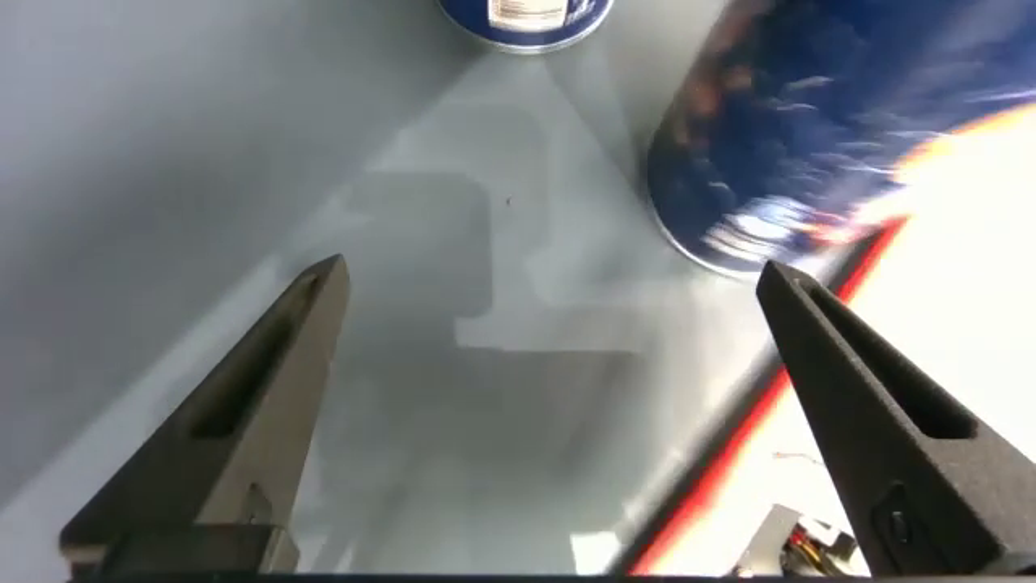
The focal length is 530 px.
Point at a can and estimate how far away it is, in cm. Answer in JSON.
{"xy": [526, 26], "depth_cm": 17.5}
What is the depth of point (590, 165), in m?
0.185
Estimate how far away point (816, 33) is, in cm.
8.9
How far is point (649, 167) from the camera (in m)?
0.178
